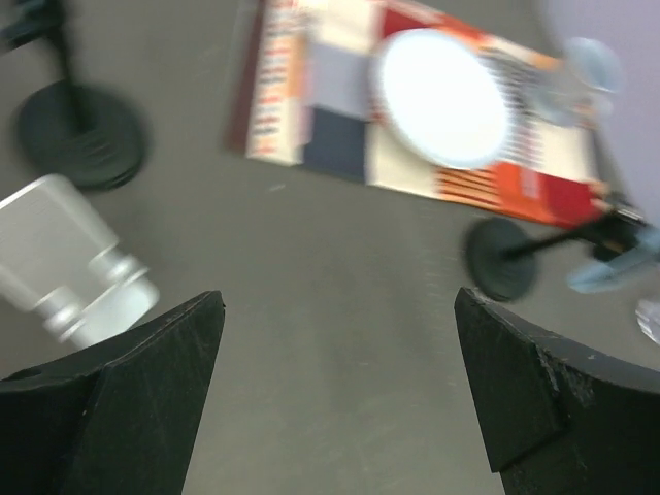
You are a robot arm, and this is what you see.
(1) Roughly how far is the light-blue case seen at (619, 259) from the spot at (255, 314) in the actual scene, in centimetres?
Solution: 34 cm
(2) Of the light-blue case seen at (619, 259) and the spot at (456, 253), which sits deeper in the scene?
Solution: the spot at (456, 253)
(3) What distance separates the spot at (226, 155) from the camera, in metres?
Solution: 0.43 m
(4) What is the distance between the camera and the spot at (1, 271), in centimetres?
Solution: 25 cm
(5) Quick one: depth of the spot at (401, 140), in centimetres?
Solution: 52 cm
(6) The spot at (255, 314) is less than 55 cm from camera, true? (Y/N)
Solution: Y
